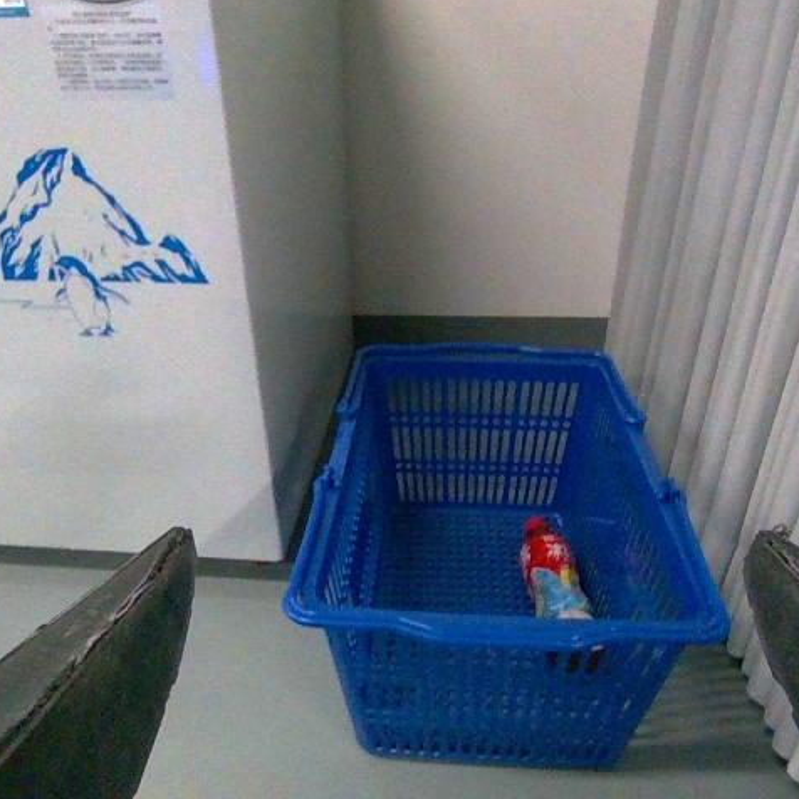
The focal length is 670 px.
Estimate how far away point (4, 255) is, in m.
0.60
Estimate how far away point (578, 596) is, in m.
0.73
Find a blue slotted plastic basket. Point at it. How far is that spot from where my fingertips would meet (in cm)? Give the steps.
Where the fingertips would meet: pixel (462, 554), depth ~ 10.0 cm
Blue slotted plastic basket: pixel (464, 442), depth ~ 90.1 cm
Forward = object depth - fingertip depth = 90.1 - 10.0 = 80.1 cm
Right of the fingertips ~ 6.5 cm
Down from the fingertips ~ 2.9 cm
Total distance = sqrt(forward**2 + right**2 + down**2) = sqrt(80.1**2 + 6.5**2 + 2.9**2) = 80.4 cm
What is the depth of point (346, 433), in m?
0.72
